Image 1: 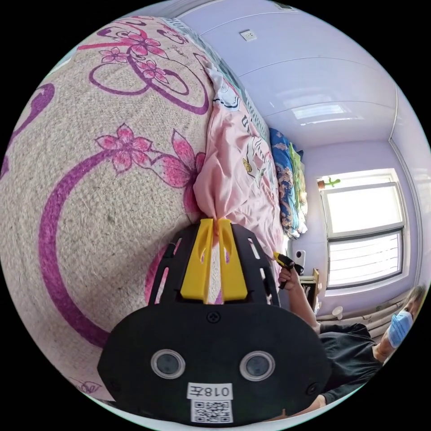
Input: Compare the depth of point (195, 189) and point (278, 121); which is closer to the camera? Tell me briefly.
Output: Point (195, 189).
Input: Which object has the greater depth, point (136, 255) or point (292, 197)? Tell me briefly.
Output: My answer is point (292, 197).
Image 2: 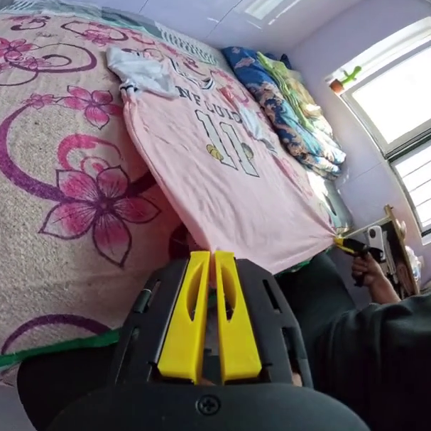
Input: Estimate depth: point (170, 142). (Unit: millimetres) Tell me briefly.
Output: I'd estimate 356 mm.
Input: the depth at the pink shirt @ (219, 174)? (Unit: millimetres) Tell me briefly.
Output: It's about 400 mm away.
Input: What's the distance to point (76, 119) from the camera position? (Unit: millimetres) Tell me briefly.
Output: 244 mm.
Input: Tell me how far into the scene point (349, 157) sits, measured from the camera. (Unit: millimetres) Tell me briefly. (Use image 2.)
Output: Roughly 1264 mm.
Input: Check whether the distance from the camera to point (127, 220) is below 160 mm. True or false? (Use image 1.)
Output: true
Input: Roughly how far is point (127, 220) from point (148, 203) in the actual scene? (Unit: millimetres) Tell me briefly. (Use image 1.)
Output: My estimate is 26 mm.
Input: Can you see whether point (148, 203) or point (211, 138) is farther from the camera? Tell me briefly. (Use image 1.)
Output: The farther one is point (211, 138).
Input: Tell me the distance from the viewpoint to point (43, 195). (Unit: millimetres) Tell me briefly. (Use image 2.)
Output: Close to 164 mm.
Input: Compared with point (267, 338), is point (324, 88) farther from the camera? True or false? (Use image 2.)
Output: true
